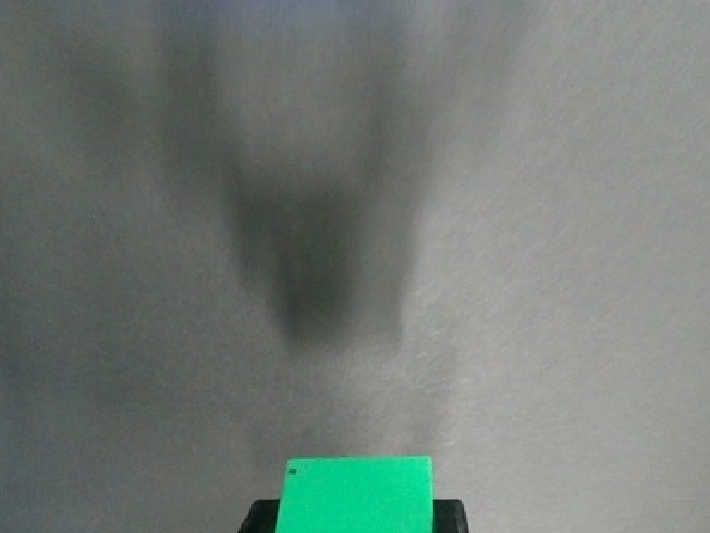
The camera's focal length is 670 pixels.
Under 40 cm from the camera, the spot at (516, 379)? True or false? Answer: true
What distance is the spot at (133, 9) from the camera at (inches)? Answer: Roughly 6.6 in.
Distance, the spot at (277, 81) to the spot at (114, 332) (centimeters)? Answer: Roughly 9.4 cm in a straight line.
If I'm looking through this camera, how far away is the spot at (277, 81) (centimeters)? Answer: Approximately 17.3 cm.
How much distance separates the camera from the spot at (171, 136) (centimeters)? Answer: Roughly 18.1 cm from the viewpoint.
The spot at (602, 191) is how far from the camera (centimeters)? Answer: About 18.1 cm.
